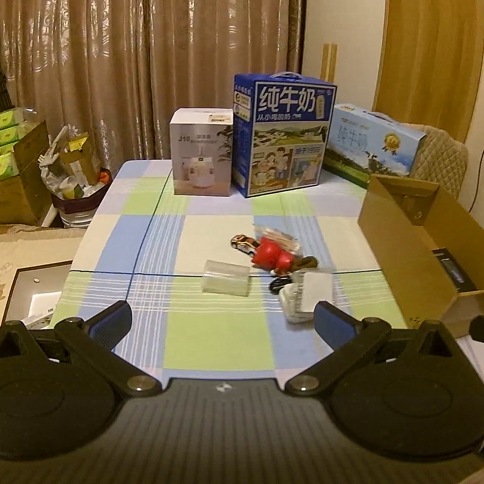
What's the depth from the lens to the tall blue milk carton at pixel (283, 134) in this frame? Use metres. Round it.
It's 0.58 m away.
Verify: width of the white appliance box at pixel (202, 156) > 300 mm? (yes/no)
no
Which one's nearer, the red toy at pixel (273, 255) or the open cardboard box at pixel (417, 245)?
the open cardboard box
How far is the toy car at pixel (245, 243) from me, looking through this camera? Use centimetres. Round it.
About 51 cm from the camera.
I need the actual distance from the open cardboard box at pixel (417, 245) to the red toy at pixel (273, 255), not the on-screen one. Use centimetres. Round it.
Straight line: 24 cm.
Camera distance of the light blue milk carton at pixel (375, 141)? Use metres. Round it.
Looks like 0.63 m.
